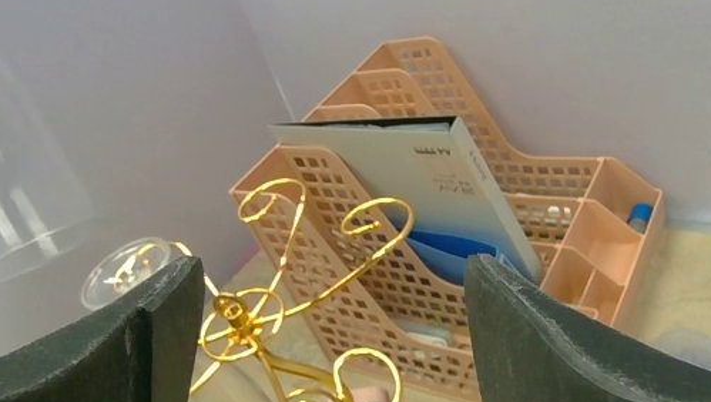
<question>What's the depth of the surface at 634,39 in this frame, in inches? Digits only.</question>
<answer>26.0</answer>
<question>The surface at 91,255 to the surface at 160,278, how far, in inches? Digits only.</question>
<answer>32.1</answer>
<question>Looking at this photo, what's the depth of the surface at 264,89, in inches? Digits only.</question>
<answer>41.9</answer>
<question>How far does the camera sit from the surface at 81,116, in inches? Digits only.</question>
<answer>32.9</answer>
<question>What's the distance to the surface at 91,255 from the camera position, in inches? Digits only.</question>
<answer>34.0</answer>
